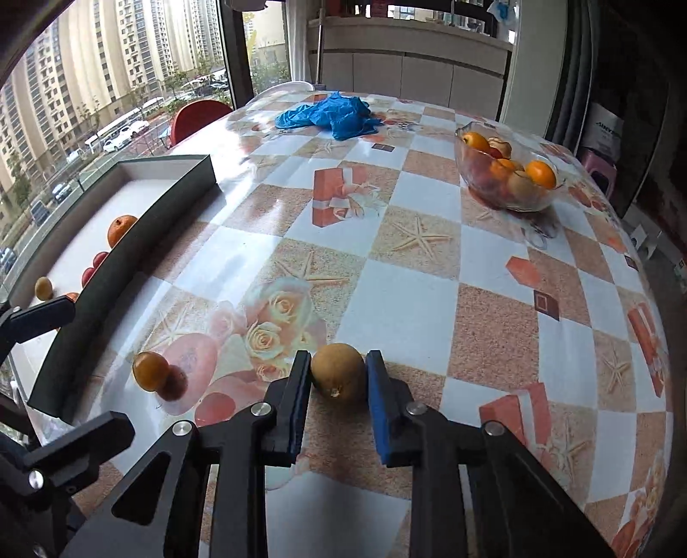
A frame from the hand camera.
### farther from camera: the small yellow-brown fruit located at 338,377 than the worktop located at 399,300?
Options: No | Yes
No

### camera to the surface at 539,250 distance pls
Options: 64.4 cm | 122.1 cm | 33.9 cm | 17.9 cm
17.9 cm

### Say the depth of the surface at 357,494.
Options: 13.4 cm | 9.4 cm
9.4 cm

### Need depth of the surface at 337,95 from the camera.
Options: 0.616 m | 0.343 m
0.343 m

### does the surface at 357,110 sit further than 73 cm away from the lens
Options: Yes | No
No

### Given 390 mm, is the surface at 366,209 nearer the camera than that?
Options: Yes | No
Yes

